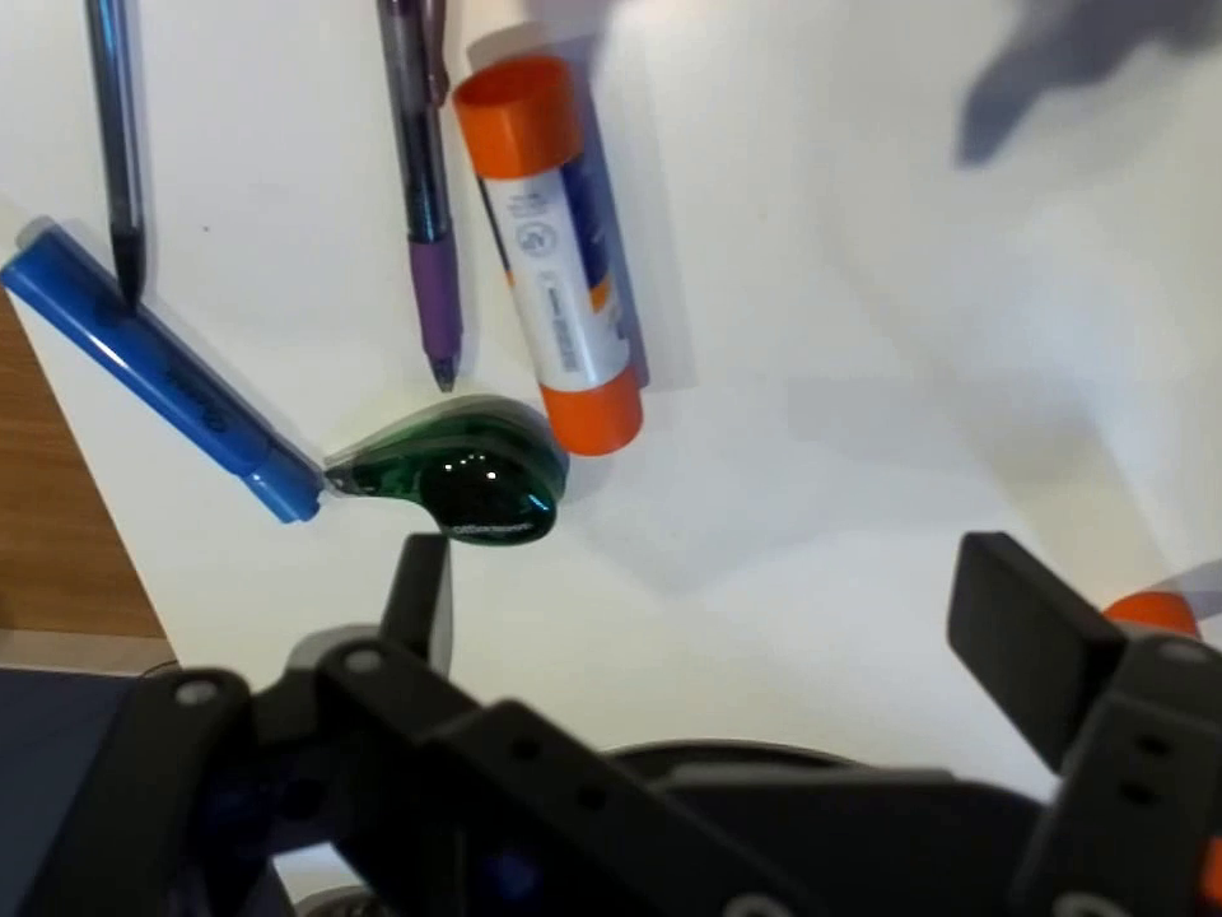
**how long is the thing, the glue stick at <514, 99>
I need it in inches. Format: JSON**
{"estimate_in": 4.2}

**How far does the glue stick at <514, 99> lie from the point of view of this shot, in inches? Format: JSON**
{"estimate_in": 7.9}

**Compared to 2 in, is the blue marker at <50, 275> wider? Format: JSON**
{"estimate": false}

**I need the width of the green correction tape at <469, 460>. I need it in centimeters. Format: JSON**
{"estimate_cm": 4.2}

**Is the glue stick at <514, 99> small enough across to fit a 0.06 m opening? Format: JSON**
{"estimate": true}

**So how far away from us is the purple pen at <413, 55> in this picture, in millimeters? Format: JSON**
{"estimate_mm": 226}

